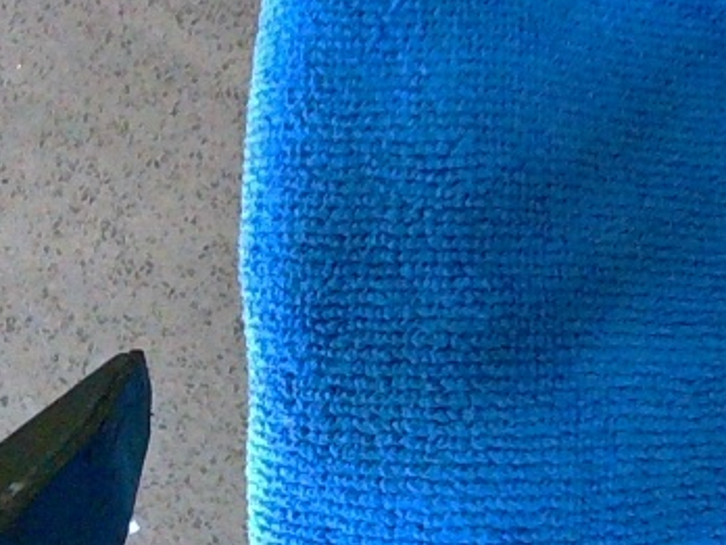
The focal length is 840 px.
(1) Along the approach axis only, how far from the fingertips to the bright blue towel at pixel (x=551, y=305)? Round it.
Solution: 3 centimeters
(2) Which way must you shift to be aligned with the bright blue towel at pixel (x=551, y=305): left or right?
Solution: right
